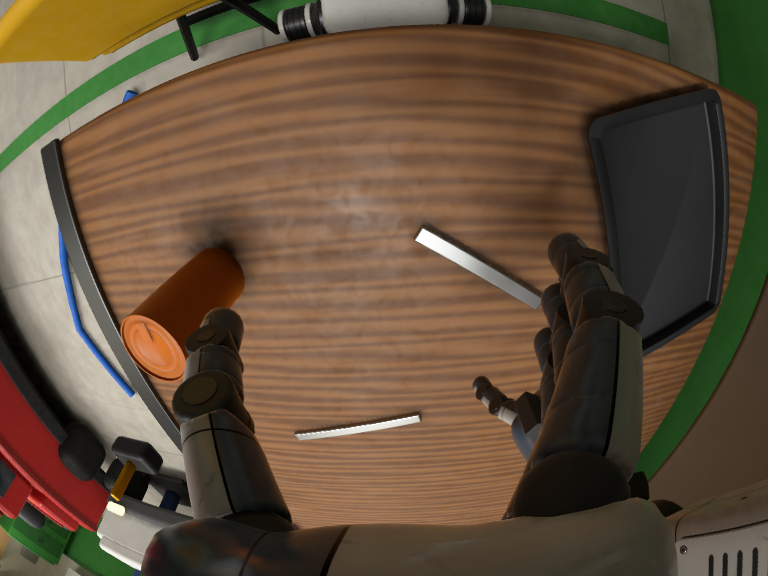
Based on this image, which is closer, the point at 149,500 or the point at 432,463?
the point at 432,463

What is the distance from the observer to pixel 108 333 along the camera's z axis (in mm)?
490

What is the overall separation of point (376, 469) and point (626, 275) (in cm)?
65.0

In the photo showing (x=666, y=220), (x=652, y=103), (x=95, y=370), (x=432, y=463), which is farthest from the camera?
(x=95, y=370)

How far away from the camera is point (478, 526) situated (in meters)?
0.03

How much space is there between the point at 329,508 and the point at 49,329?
8.884ft

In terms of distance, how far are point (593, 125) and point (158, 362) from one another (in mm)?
579

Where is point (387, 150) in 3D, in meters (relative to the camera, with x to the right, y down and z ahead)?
(0.004, -0.162, 0.363)

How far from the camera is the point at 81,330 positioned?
1.57 meters

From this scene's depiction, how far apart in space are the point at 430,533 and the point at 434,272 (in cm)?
41.4

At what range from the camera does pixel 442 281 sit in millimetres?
445

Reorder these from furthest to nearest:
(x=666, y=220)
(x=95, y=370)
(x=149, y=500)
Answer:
(x=149, y=500)
(x=95, y=370)
(x=666, y=220)

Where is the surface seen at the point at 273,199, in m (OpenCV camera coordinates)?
(-0.141, -0.113, 0.392)

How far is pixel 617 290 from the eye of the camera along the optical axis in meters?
0.07

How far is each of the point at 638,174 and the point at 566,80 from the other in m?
0.17

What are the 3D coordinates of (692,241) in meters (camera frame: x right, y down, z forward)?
(0.550, -0.083, 0.395)

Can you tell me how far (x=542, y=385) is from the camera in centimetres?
11.6

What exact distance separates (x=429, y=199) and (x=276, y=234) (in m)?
0.20

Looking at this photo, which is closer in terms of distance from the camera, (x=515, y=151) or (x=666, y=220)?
(x=515, y=151)

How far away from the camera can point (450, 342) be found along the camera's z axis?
49.5cm

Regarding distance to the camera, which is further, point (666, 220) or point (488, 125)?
point (666, 220)

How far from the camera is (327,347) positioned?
502mm

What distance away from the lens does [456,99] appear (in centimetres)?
33.1
